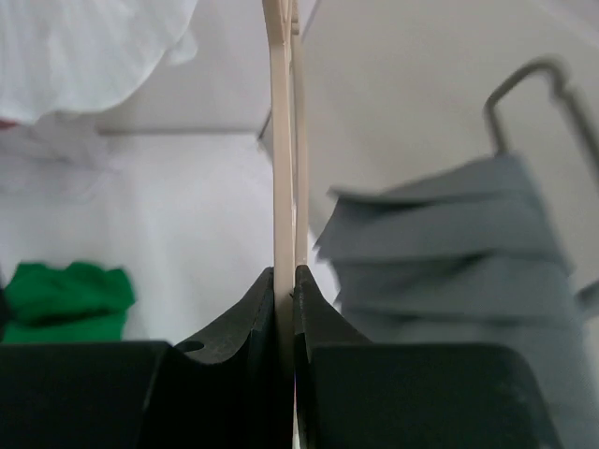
* **the spot at (559, 325) depth value:** 21.5 centimeters
* **which farther the spot at (46, 152) vs the t-shirt near (65, 299):** The spot at (46, 152)
* **the spot at (113, 46) depth (from camera):** 43.5 centimeters
* **point-to-point distance the spot at (113, 46)–the t-shirt near (65, 299):** 32.0 centimeters
* **the spot at (478, 196) depth estimate:** 27.3 centimeters
* **depth reading for the spot at (43, 193):** 62.9 centimeters
* **Euclidean the spot at (546, 80)–the spot at (478, 196):** 28.0 centimeters
